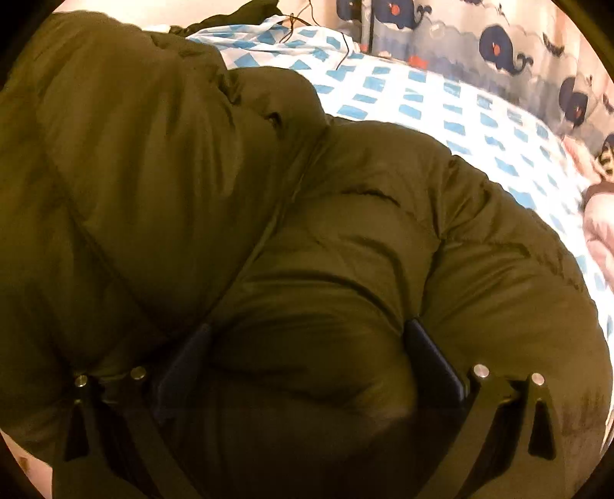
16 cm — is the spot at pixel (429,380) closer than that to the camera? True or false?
True

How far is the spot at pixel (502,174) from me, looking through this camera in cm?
30.7

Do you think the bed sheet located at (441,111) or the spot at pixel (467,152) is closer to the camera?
spot at pixel (467,152)

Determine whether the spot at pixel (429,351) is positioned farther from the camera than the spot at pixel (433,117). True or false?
False

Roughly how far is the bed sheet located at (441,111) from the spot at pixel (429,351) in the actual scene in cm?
62.1

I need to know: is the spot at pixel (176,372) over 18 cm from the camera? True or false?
False

